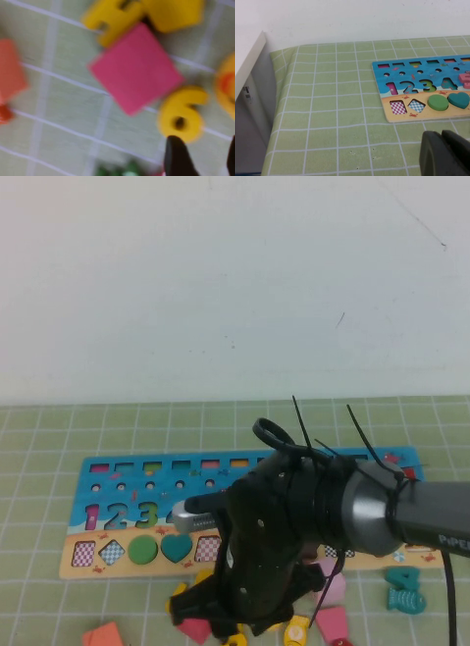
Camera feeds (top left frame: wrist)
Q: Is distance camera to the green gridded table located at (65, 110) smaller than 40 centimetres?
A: yes
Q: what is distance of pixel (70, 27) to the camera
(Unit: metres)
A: ~0.167 metres
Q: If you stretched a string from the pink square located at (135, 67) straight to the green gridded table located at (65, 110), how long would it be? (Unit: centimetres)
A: ~8.6 centimetres
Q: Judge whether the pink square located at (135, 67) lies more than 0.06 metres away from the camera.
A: yes
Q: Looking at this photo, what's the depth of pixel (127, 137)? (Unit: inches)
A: ~7.5 inches
